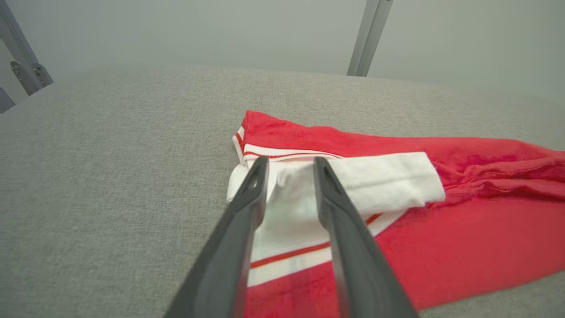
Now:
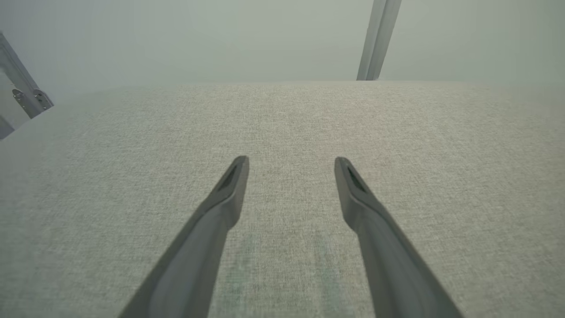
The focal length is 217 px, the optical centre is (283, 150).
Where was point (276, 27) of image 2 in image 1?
[275, 22]
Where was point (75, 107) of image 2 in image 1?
[93, 77]
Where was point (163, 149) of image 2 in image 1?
[181, 113]
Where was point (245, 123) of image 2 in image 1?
[249, 98]
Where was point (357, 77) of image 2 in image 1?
[347, 73]
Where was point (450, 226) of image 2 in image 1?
hidden
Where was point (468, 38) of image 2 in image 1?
[448, 46]
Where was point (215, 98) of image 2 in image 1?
[222, 78]
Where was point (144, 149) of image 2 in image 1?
[165, 112]
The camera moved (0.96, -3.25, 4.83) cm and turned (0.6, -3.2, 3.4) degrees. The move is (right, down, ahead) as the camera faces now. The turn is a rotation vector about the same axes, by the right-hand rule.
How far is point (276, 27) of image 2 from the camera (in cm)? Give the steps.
In image 1: (275, 22)
Lens distortion: small
With the camera's turn undone = (275, 22) rotated by (-0.6, 3.2, -3.4) degrees = (280, 26)
Parallax in x = 280 − 276 = 4 px, too small to triangulate
Depth ≈ 55.1 cm
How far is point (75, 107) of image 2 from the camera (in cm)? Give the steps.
In image 1: (93, 77)
Lens distortion: too large to triangulate
Depth ≈ 28.6 cm
